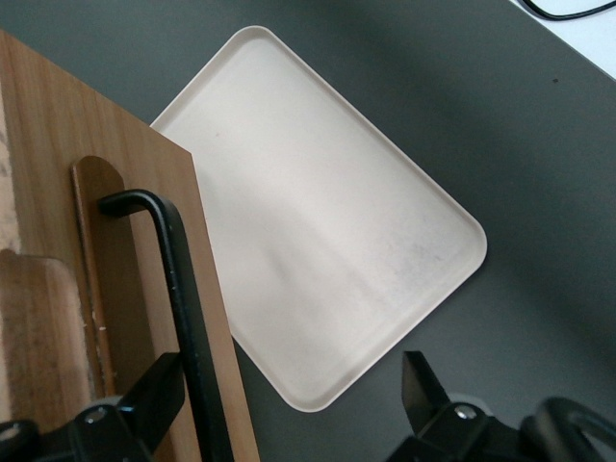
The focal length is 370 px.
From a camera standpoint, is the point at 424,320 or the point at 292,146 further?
the point at 292,146

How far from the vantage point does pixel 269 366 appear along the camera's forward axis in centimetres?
40.7

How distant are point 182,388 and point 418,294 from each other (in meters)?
0.289

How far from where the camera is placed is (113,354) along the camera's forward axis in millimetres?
141

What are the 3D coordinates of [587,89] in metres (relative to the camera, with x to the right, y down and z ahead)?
(0.272, -0.140, 0.363)

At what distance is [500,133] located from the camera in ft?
1.237

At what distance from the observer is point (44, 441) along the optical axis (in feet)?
0.321

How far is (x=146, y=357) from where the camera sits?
16.0 cm

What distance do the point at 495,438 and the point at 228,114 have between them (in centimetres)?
43.0

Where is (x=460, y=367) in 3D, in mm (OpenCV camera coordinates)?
(147, 135, 367)

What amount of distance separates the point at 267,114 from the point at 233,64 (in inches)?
3.16

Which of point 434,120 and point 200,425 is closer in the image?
point 200,425

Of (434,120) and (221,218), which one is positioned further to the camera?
(221,218)

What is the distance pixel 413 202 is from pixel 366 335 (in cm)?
14.8

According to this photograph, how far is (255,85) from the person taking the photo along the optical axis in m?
0.441

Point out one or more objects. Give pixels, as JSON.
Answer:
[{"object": "black wire handle", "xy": [178, 279]}]

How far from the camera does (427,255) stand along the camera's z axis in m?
0.382

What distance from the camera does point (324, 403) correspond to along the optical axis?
0.389m
